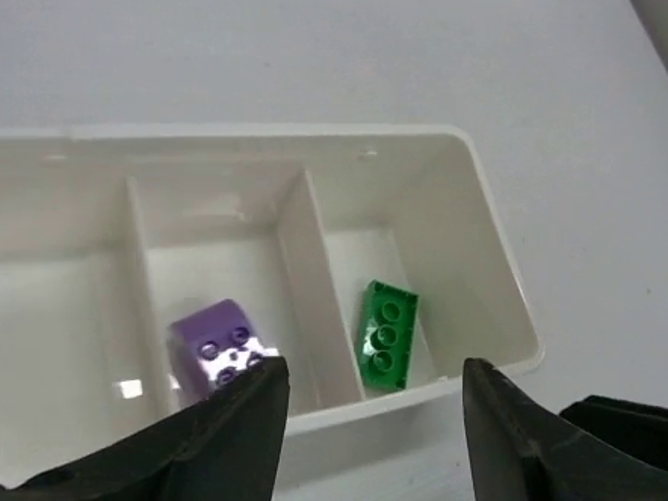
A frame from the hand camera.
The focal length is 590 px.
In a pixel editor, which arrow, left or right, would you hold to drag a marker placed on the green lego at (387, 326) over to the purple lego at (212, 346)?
left

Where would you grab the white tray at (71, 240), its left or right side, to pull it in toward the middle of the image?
right

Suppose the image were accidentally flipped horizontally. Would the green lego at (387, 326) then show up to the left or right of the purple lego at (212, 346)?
left

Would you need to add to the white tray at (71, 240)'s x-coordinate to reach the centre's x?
yes

